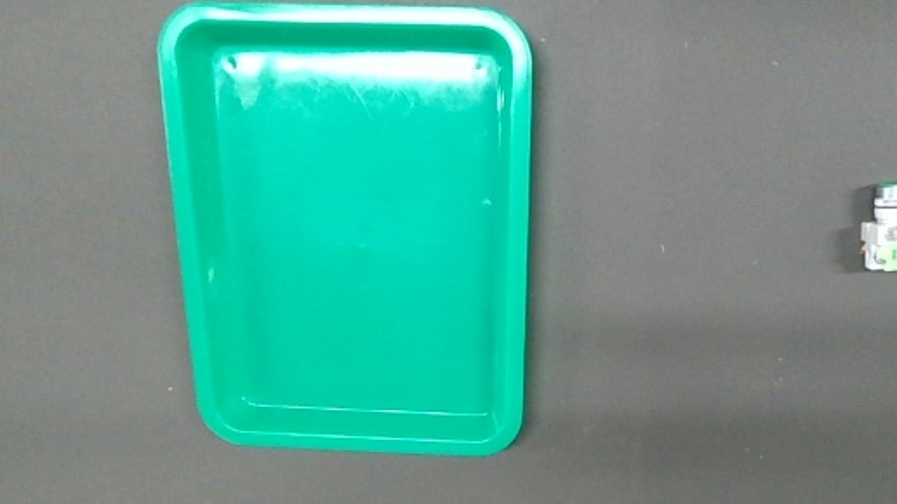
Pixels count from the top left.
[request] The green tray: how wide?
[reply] ~26.2 cm.
